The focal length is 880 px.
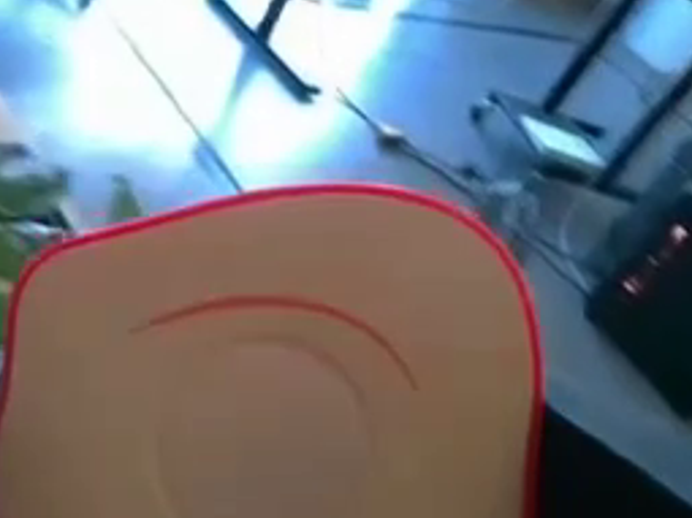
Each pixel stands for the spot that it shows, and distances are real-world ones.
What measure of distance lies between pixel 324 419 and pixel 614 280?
2.959 m

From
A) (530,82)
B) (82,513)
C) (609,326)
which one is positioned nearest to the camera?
(82,513)

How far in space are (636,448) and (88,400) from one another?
5.1 cm

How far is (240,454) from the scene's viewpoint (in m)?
0.089

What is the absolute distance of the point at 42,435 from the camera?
0.087m

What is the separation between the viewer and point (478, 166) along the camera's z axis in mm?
3440

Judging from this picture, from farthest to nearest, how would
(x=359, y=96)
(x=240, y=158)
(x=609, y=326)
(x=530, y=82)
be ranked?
(x=530, y=82) → (x=359, y=96) → (x=609, y=326) → (x=240, y=158)

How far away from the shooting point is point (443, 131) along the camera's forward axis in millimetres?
3530

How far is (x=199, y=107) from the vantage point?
2.800m

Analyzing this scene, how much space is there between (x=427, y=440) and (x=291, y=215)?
2.6cm

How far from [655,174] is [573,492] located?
11.475 ft

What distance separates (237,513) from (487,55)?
4.630 meters

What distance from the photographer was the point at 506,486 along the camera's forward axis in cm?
9.2

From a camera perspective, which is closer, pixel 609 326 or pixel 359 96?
pixel 609 326

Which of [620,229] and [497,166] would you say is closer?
[620,229]

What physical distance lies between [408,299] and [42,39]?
2.828 meters

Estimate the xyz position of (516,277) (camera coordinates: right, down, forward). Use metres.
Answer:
(0.017, 0.002, 0.095)

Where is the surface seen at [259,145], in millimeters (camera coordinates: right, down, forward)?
(-281, -363, 2795)

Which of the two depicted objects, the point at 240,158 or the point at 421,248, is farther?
the point at 240,158

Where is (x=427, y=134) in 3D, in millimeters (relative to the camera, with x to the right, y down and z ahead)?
(293, -477, 3458)

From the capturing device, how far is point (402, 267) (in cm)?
9.3

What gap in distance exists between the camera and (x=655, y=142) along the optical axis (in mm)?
3482

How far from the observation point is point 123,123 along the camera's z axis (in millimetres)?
2519
